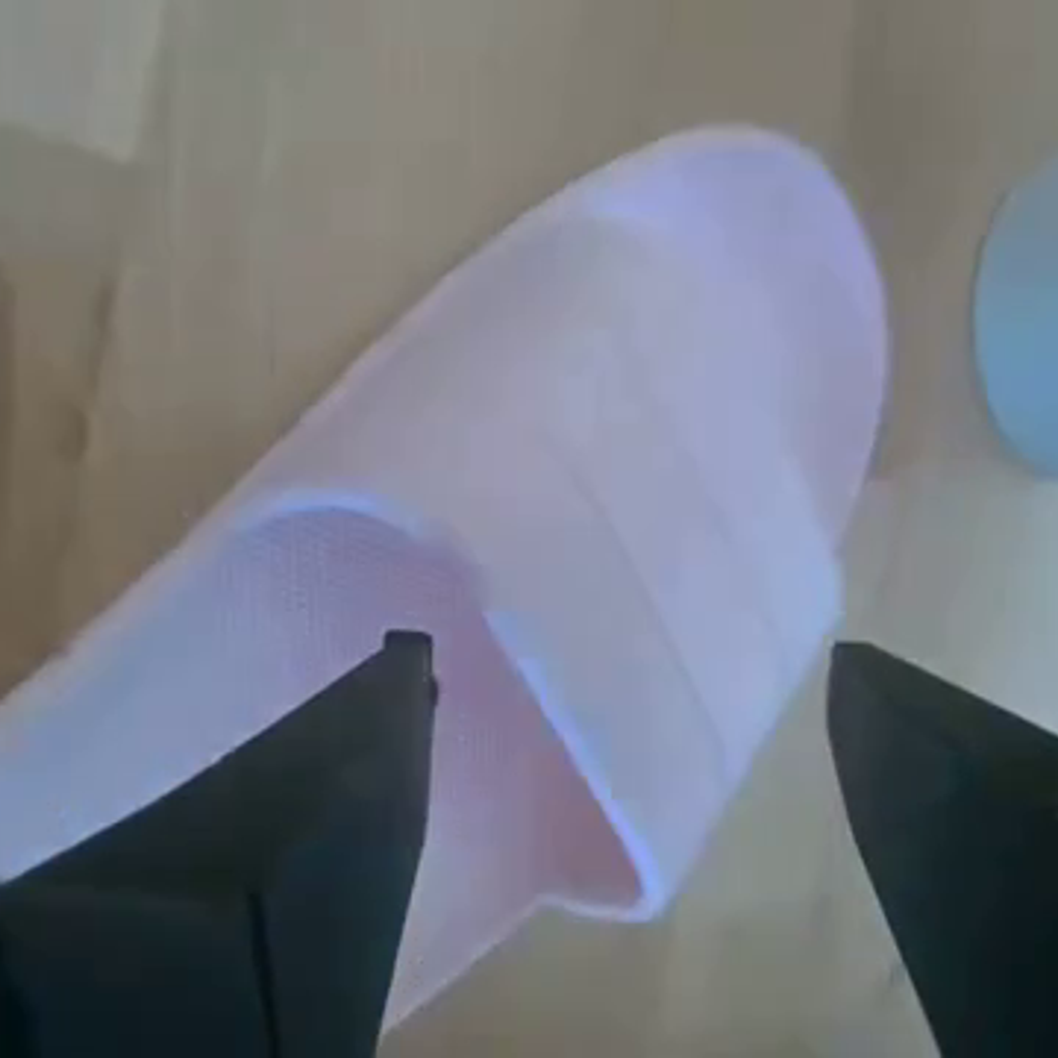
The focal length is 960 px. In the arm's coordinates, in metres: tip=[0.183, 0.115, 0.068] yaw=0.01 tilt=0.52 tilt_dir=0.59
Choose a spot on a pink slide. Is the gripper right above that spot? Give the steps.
Pink slide: at (553, 495)
Where the gripper would land: (561, 645)
Gap right in the image ~ 0.004 m
Gap up in the image ~ 0.019 m
Image right, in the arm's axes = (cos(yaw), sin(yaw)) = (cos(0.01), sin(0.01)) = (1.000, 0.010)
Image up, in the arm's axes = (-sin(yaw), cos(yaw)) = (-0.010, 1.000)
Move = gap right * image right + gap up * image up = 0.004 * (1.000, 0.010) + 0.019 * (-0.010, 1.000) = (0.004, 0.019) m
Goal = tip + move = (0.183, 0.115) + (0.004, 0.019) = (0.187, 0.134) m
Distance to move = sqrt(0.004**2 + 0.019**2) = 0.019 m
Lined up (within 0.02 m)? 0.019 < 0.02, so yes
